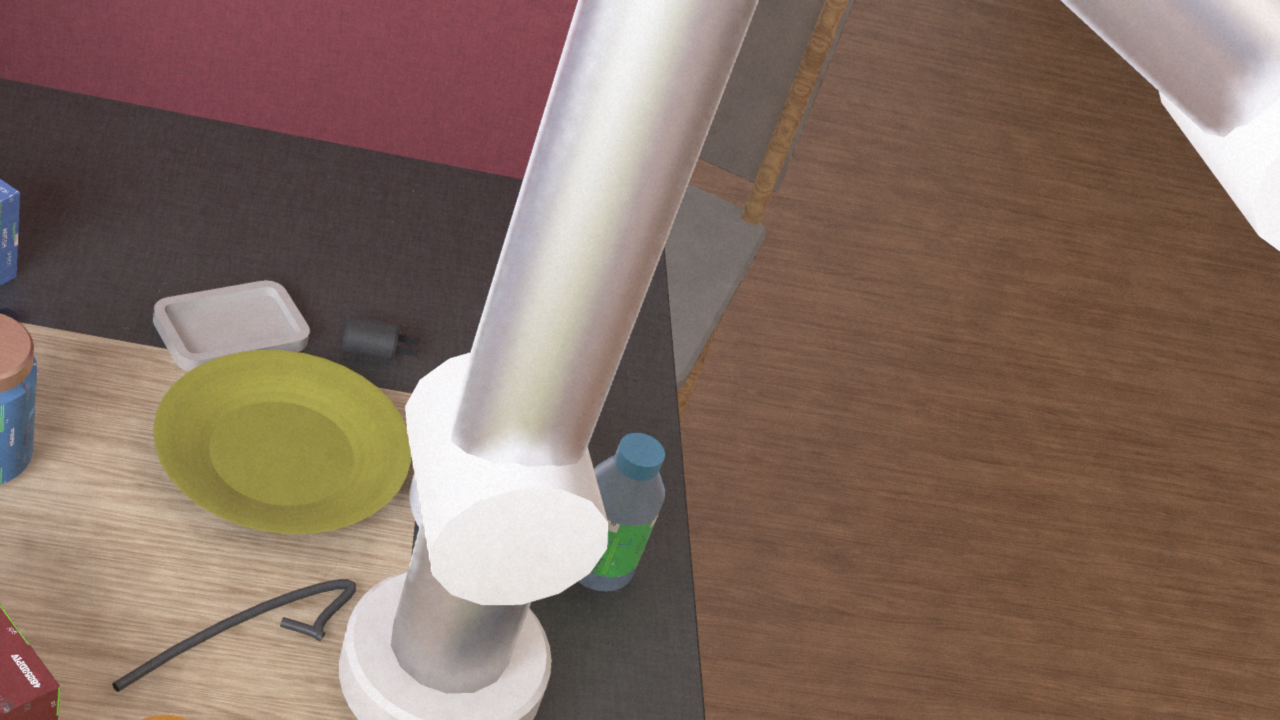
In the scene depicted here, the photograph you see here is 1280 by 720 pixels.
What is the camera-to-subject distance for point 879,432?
2829mm

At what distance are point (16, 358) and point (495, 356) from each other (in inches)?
13.69

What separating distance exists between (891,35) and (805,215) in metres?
0.81

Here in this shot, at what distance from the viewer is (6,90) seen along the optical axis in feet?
4.46

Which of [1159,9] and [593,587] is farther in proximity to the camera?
[593,587]

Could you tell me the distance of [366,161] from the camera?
4.656 feet

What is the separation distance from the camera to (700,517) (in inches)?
101.23

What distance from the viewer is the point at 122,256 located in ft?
4.12

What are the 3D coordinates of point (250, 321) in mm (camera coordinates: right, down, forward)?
(-282, -28, 1237)

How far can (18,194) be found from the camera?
1.16 metres

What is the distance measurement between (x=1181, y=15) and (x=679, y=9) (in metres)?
0.21

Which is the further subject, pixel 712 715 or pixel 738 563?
pixel 738 563

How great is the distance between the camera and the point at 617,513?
1094mm

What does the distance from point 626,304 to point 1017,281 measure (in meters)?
2.56

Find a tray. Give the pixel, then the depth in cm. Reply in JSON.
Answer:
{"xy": [229, 322], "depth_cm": 123.0}

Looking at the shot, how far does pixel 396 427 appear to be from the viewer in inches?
46.39

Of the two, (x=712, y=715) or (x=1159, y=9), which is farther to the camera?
(x=712, y=715)

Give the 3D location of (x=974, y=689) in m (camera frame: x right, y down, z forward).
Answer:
(0.483, 0.475, 2.465)
